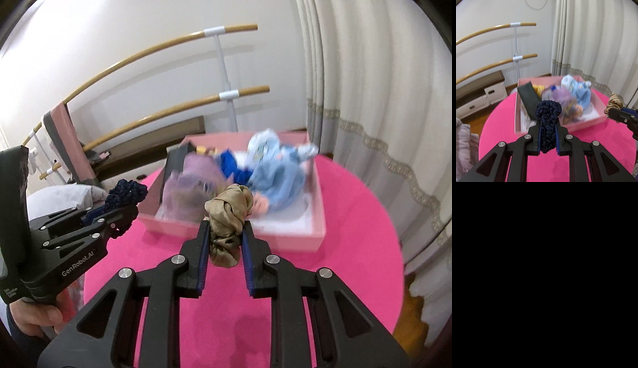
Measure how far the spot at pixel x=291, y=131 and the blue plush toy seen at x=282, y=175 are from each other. 1668 millimeters or so.
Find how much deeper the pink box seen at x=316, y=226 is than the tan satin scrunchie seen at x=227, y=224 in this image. 102 millimeters, approximately.
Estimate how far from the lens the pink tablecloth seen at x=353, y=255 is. Roughly 174 millimeters.
